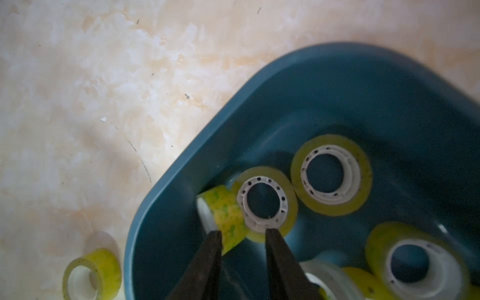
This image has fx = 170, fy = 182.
(1) Which side would I find the yellowish roll at 220,215 on relative to my fingers, left or right?
a: left
b: right
Solution: a
(2) How far forward along the gripper's axis does the yellowish roll at 220,215 sit relative to the gripper's fingertips? No need to be exact.
Solution: 16 millimetres
